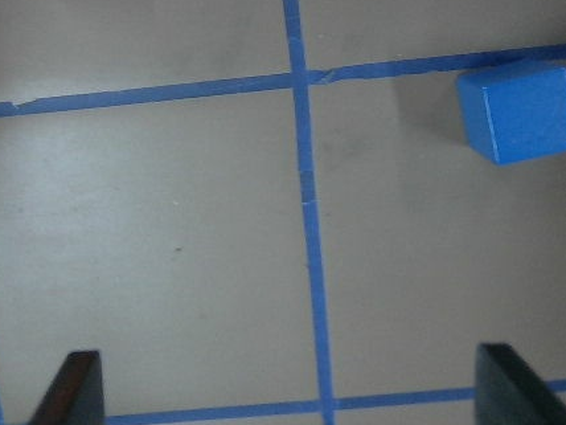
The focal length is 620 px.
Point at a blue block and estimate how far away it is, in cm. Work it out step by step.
Position in the image: (520, 115)
Endpoints: (509, 63), (529, 158)
Apparent size = √((529 - 509)² + (158 - 63)²) = 97 px
Real size ≈ 5.9 cm
Distance from the camera = focal length × real size / apparent size = 620 × 5.9 / 97 = 37.7 cm
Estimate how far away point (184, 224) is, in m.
0.422
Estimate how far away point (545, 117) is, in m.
0.351
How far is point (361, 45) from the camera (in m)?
0.394
